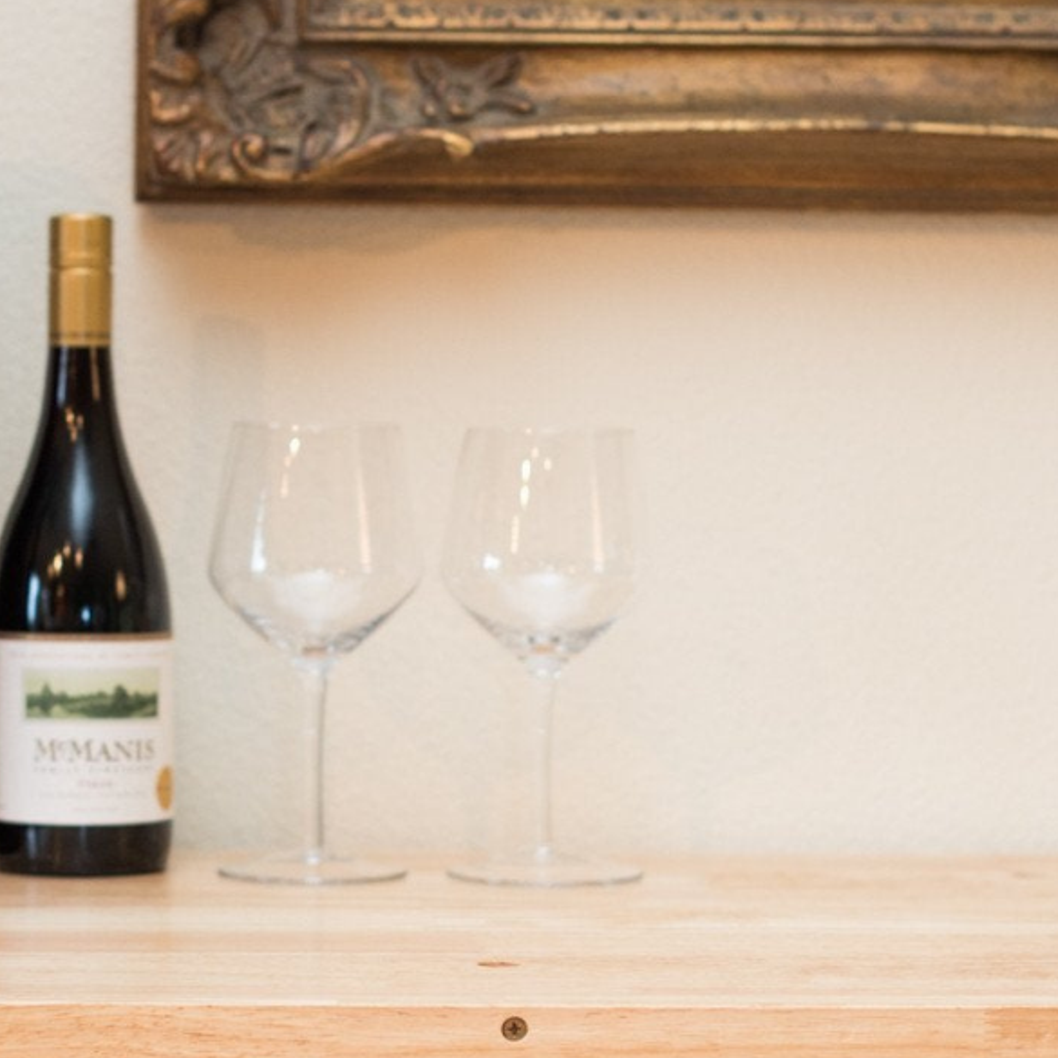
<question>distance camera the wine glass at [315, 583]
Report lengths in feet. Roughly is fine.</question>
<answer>5 ft</answer>
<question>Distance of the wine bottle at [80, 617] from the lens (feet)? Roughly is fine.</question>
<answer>5 ft</answer>
